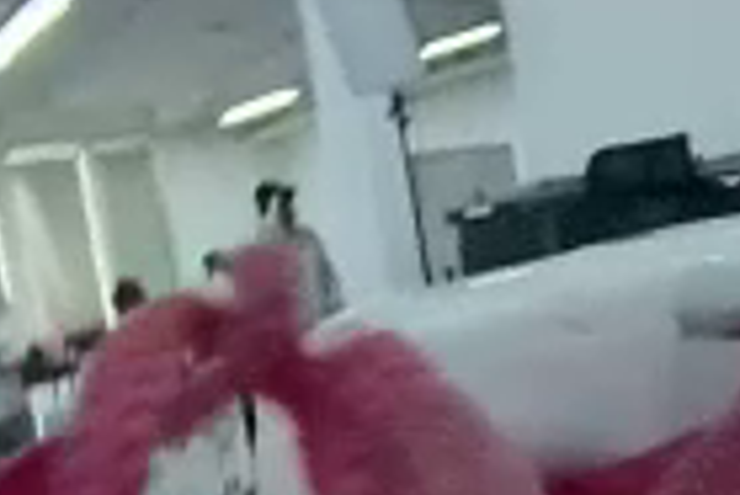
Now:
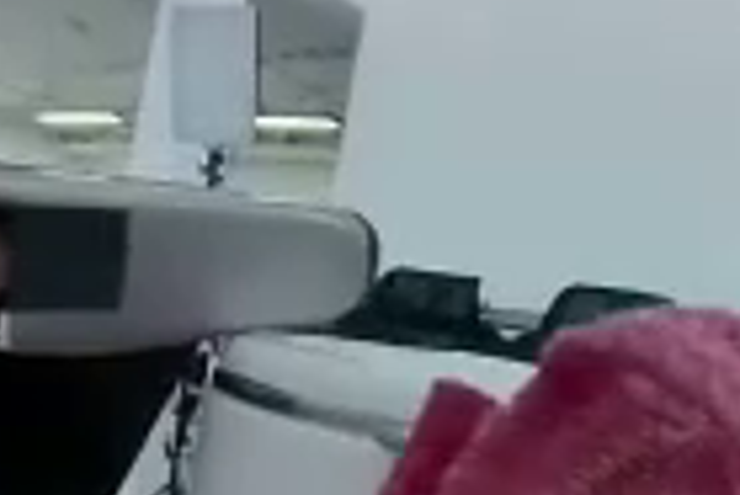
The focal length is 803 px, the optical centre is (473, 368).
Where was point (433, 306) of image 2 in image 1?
[649, 175]
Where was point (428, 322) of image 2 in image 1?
[647, 194]
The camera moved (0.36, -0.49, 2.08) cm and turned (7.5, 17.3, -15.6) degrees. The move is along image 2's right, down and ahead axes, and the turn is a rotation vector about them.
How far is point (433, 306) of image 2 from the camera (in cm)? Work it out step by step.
Same point in image 1: (649, 175)
Lens distortion: small
Without the rotation = (649, 175) rotated by (-7.5, -17.3, 15.6) degrees = (434, 306)
Parallax in x = 434 - 433 = 1 px, too small to triangulate
Depth: about 246.3 cm
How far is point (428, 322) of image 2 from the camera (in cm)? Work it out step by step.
Same point in image 1: (647, 194)
Lens distortion: small
Without the rotation = (647, 194) rotated by (-7.5, -17.3, 15.6) degrees = (428, 323)
Parallax in y = 323 - 322 = 1 px, too small to triangulate
Depth: about 246.9 cm
